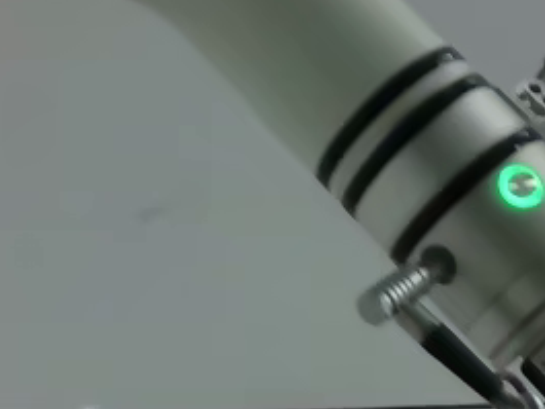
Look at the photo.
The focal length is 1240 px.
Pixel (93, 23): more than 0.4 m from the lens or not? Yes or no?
yes
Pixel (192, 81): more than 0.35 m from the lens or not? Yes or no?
yes
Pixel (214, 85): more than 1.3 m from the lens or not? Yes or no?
no
